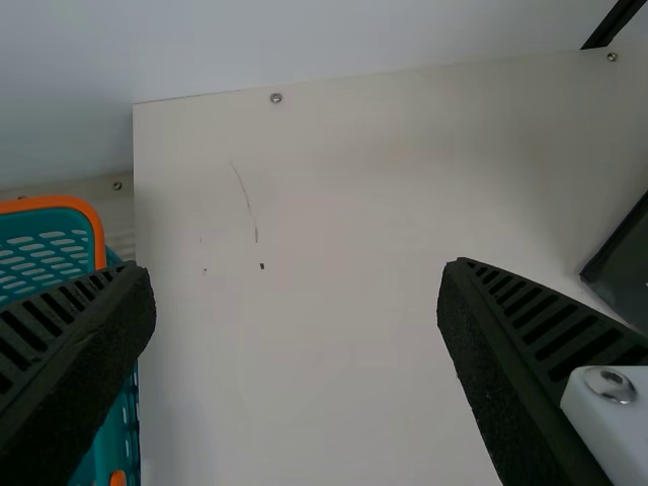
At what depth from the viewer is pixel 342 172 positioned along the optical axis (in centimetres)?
44.8

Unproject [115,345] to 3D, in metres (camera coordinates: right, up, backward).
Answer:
(-0.048, -0.025, -0.091)

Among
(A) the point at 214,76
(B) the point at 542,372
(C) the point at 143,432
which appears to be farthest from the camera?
(A) the point at 214,76

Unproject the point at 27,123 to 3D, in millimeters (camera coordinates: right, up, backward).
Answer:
(-356, 137, -470)

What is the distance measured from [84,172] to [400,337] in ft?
1.667

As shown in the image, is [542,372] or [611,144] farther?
[611,144]

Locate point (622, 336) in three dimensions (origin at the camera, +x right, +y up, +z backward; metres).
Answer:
(0.058, -0.019, -0.076)

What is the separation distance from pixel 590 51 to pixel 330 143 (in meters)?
0.378

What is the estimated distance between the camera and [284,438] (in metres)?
0.353

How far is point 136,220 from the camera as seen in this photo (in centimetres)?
42.3

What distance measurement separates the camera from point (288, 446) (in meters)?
0.351

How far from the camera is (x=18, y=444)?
6.1 cm

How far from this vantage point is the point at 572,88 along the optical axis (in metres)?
0.498

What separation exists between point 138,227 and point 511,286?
1.333ft

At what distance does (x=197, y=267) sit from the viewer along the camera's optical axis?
406 millimetres

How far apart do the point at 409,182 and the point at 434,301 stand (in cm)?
13.5

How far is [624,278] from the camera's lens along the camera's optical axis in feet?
1.206

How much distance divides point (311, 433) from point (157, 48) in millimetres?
410

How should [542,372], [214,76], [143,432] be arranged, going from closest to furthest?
1. [542,372]
2. [143,432]
3. [214,76]

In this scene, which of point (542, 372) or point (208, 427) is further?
point (208, 427)

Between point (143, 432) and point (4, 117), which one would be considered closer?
point (143, 432)

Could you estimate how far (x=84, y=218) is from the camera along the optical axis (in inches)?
14.48

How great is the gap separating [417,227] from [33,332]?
15.12 inches
